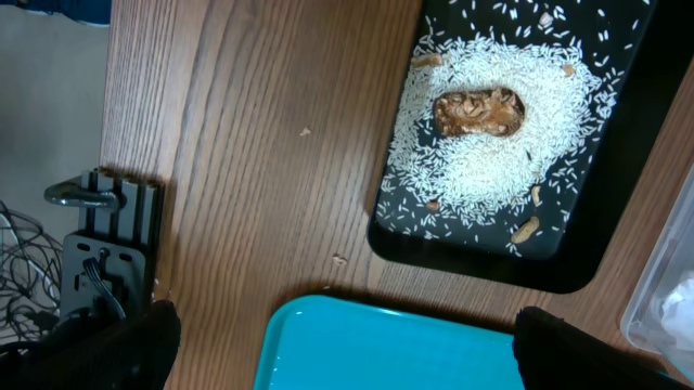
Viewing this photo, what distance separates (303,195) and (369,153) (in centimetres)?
6.7

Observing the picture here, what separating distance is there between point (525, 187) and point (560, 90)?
8.0 centimetres

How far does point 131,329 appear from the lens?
75 mm

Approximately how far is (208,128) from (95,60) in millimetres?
944

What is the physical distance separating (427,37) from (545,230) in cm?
19.1

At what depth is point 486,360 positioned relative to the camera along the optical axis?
1.128 ft

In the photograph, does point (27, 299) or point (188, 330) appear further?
point (27, 299)

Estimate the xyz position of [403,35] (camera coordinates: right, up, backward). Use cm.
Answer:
(4.2, 12.3, -26.7)

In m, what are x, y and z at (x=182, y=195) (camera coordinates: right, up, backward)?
(-0.144, 0.001, -0.305)

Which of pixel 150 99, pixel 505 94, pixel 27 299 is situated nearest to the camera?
pixel 505 94

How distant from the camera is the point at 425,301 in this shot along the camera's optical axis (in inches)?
12.97

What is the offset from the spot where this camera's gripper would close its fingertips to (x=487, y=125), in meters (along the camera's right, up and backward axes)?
(0.106, 0.088, -0.171)

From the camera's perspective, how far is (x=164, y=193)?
305 mm

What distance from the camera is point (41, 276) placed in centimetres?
114.8

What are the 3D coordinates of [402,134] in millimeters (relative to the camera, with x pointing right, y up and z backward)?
(44, 50, -285)

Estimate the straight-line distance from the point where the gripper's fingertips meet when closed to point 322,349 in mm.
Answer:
276

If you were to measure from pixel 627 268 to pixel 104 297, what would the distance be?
46.5 centimetres

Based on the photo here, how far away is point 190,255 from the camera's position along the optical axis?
321mm

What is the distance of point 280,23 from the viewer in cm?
26.6

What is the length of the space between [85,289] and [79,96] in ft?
3.079

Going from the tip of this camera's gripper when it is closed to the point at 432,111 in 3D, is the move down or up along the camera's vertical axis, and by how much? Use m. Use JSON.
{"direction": "up", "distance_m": 0.101}

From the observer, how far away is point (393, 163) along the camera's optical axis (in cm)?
29.2

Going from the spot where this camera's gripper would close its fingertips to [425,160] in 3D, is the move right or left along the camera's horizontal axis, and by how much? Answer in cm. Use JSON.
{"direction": "right", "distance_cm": 6.4}

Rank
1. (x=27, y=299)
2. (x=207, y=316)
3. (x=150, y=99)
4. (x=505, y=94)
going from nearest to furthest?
(x=505, y=94) → (x=150, y=99) → (x=207, y=316) → (x=27, y=299)

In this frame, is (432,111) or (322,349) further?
(322,349)

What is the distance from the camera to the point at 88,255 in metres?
0.295
